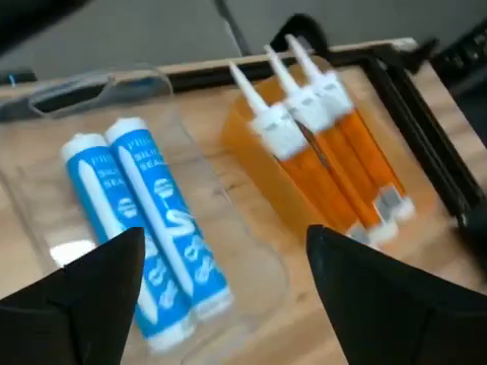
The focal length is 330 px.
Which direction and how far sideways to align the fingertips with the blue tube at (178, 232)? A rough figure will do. 3 centimetres left, more or less.
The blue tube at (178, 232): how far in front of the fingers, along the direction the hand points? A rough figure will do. 19 centimetres ahead.
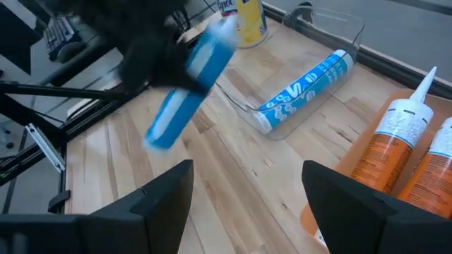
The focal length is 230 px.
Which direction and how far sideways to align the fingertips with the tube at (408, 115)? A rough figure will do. 22 centimetres right, more or less.
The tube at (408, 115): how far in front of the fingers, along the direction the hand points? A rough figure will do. 18 centimetres ahead.
